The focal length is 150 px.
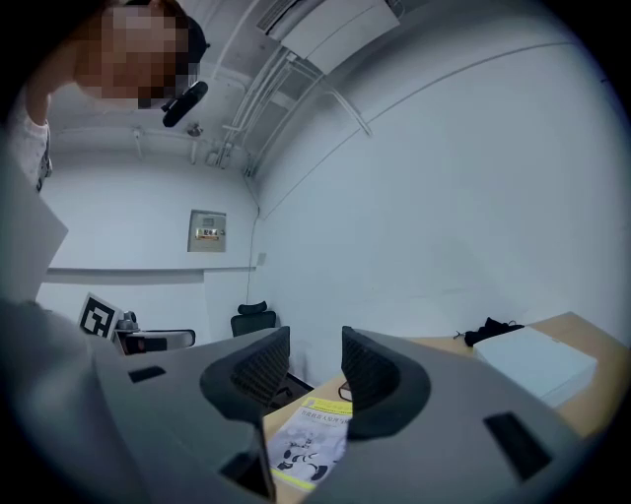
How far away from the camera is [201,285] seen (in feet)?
4.902

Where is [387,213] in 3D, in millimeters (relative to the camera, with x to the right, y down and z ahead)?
(406, -231, 764)

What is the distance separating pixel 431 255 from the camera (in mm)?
602

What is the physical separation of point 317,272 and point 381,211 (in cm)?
64.8

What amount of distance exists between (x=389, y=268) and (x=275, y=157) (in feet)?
6.462

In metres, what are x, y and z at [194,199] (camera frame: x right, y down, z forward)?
(-1.536, -0.708, 1.538)

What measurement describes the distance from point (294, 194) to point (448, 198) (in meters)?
1.274

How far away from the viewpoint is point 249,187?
208.7 cm

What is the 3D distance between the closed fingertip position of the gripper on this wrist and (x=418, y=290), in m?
0.754

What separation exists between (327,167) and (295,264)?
899 mm

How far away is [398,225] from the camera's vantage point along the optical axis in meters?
0.722

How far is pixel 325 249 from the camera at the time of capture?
111.1 cm

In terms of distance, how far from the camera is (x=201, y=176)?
163.6cm

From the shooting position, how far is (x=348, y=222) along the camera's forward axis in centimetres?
96.3

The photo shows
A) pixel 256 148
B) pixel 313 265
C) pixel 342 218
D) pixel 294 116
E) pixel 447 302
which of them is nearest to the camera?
pixel 447 302

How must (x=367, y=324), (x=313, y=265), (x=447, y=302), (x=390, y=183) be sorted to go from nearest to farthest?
(x=447, y=302) < (x=390, y=183) < (x=367, y=324) < (x=313, y=265)

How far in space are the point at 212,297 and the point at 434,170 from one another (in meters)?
2.212

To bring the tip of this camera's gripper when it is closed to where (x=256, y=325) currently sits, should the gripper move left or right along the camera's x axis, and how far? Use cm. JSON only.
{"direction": "left", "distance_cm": 61.5}

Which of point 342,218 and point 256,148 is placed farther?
point 256,148

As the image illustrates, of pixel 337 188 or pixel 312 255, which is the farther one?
pixel 312 255

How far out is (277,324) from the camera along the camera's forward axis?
1.671 meters

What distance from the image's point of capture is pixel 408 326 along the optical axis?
659 millimetres

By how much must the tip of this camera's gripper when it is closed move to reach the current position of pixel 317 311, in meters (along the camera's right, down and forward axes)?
(0.032, 0.409, 1.052)

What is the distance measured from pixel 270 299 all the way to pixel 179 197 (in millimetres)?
1747

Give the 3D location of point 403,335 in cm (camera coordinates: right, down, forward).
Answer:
(47.5, 43.2, 67.1)

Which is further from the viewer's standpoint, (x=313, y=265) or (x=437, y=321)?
(x=313, y=265)

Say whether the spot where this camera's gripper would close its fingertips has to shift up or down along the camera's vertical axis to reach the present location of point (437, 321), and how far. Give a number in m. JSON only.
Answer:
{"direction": "down", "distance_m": 0.267}
